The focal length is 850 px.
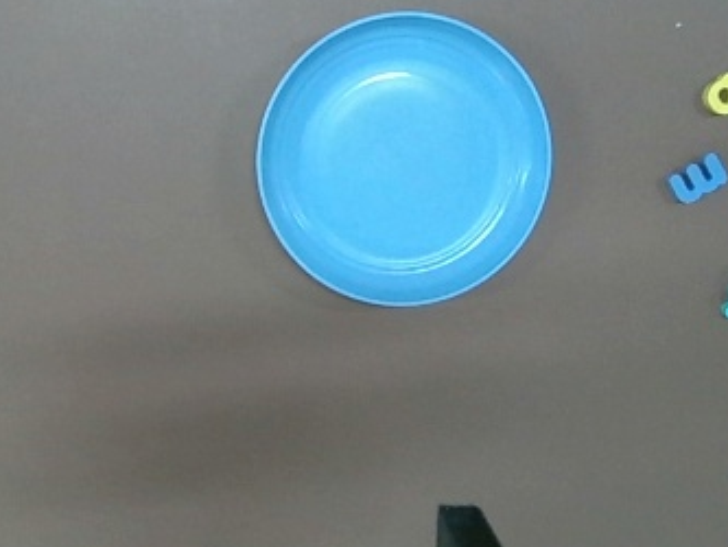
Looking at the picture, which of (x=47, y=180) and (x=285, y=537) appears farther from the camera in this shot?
(x=285, y=537)

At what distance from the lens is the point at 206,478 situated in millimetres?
625

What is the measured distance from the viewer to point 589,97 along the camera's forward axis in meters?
0.60

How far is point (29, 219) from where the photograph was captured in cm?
57.3

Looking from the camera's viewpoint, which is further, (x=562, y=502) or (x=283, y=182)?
(x=562, y=502)

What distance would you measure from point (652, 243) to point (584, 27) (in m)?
0.16

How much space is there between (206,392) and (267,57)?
243 millimetres

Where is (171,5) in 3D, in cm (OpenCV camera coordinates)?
(-13.1, -18.3, 55.5)

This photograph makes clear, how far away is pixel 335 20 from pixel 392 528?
1.212 ft

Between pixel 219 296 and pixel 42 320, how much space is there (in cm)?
12.9

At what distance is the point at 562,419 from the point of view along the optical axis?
0.65 m

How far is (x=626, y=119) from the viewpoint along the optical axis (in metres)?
0.61

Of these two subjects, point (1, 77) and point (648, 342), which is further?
point (648, 342)

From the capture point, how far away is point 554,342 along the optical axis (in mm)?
635

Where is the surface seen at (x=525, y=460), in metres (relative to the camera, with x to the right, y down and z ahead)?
(0.115, 0.134, 0.650)

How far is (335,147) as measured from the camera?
1.903 ft

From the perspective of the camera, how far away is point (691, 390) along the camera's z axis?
65.5 cm

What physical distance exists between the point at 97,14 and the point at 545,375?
40.7cm

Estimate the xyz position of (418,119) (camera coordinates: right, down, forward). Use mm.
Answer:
(36, -106, 584)

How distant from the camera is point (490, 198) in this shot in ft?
1.97
